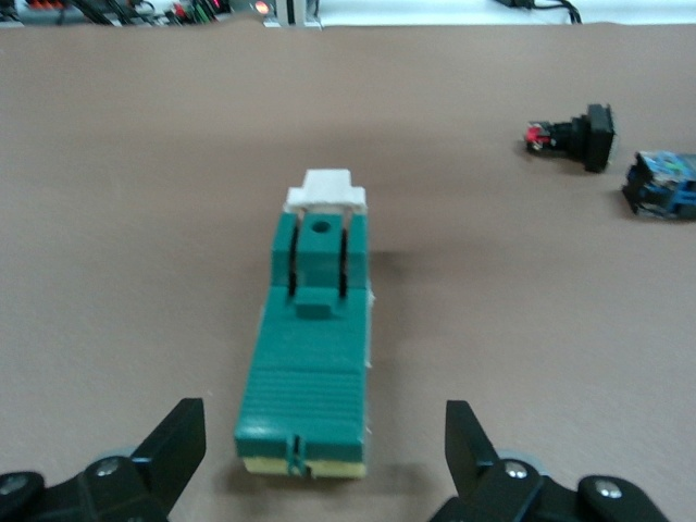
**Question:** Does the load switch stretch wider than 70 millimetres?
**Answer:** no

